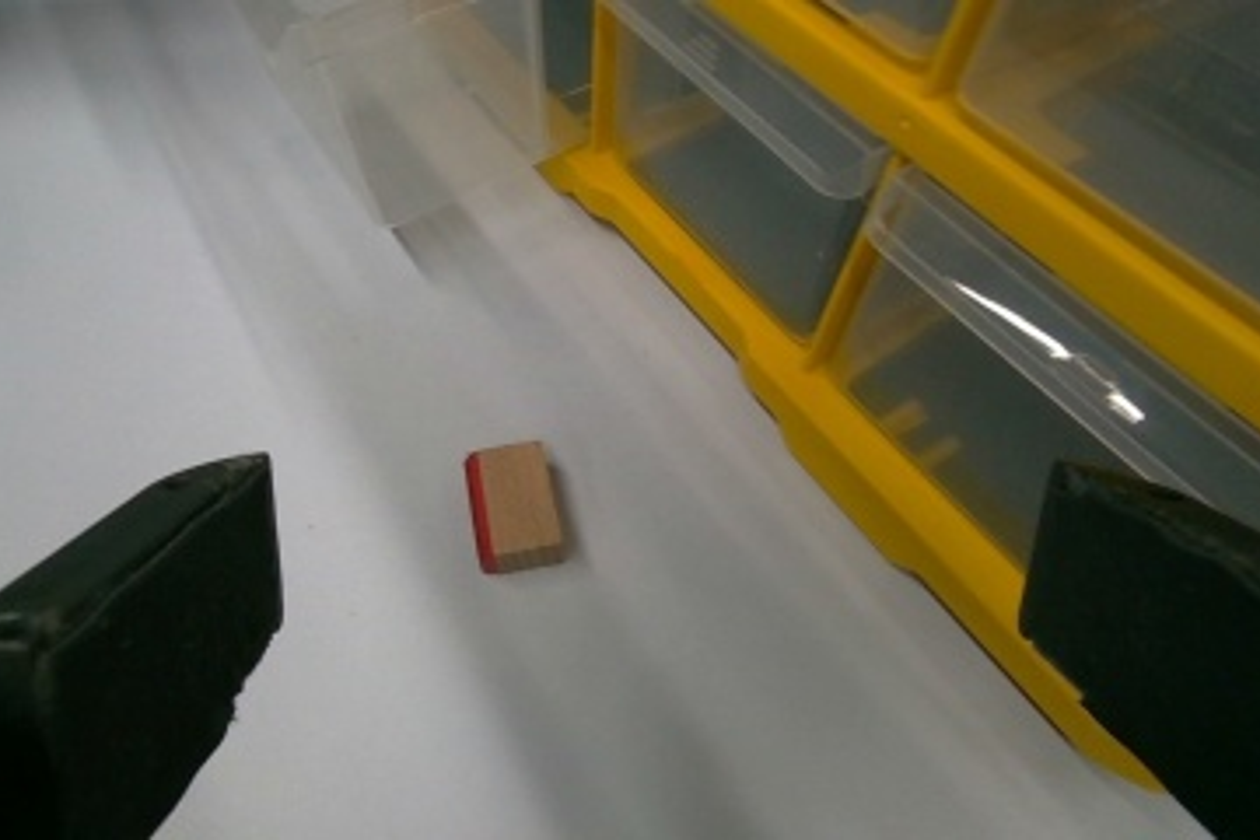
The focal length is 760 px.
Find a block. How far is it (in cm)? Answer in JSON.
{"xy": [516, 509], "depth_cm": 22.4}
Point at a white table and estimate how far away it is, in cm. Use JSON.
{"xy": [61, 316], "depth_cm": 28.1}
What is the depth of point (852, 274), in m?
0.203
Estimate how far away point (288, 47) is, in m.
0.204
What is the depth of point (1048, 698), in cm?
19.7
